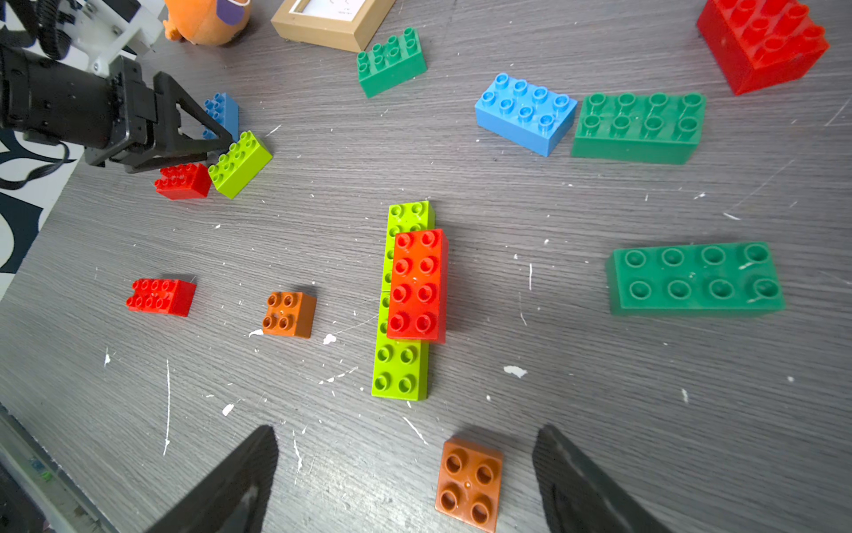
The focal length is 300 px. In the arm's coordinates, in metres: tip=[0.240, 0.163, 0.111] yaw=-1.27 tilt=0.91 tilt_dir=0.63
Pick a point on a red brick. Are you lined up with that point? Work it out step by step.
Red brick: at (417, 285)
Spot straight below the gripper: (474, 419)
Offset right in the image ≈ -0.021 m
Offset up in the image ≈ 0.070 m
Image right, in the arm's axes = (cos(yaw), sin(yaw)) = (cos(-1.27), sin(-1.27)) = (0.296, -0.955)
Image up, in the arm's axes = (-sin(yaw), cos(yaw)) = (0.955, 0.296)
Move = offset right · image right + offset up · image up = -0.021 · (0.296, -0.955) + 0.070 · (0.955, 0.296) = (0.061, 0.041) m
Goal = tip + move = (0.240, 0.163) + (0.061, 0.041) = (0.301, 0.204) m
Distance to move = √(0.061² + 0.041²) = 0.073 m
Lined up (within 0.02 m)? 0.073 ≥ 0.02, so no
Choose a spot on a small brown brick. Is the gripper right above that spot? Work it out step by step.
Small brown brick: at (468, 482)
Spot straight below the gripper: (474, 419)
Offset right in the image ≈ -0.001 m
Offset up in the image ≈ -0.027 m
Image right, in the arm's axes = (cos(yaw), sin(yaw)) = (cos(-1.27), sin(-1.27)) = (0.296, -0.955)
Image up, in the arm's axes = (-sin(yaw), cos(yaw)) = (0.955, 0.296)
Move = offset right · image right + offset up · image up = -0.001 · (0.296, -0.955) + (-0.027) · (0.955, 0.296) = (-0.026, -0.007) m
Goal = tip + move = (0.240, 0.163) + (-0.026, -0.007) = (0.214, 0.156) m
Distance to move = √((-0.026)² + (-0.007)²) = 0.027 m
Lined up (within 0.02 m)? 0.027 ≥ 0.02, so no
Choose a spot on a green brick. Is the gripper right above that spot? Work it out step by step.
Green brick: at (638, 129)
Spot straight below the gripper: (474, 419)
Offset right in the image ≈ 0.114 m
Offset up in the image ≈ 0.153 m
Image right, in the arm's axes = (cos(yaw), sin(yaw)) = (cos(-1.27), sin(-1.27)) = (0.296, -0.955)
Image up, in the arm's axes = (-sin(yaw), cos(yaw)) = (0.955, 0.296)
Move = offset right · image right + offset up · image up = 0.114 · (0.296, -0.955) + 0.153 · (0.955, 0.296) = (0.180, -0.064) m
Goal = tip + move = (0.240, 0.163) + (0.180, -0.064) = (0.420, 0.099) m
Distance to move = √(0.180² + (-0.064)²) = 0.191 m
Lined up (within 0.02 m)? 0.191 ≥ 0.02, so no
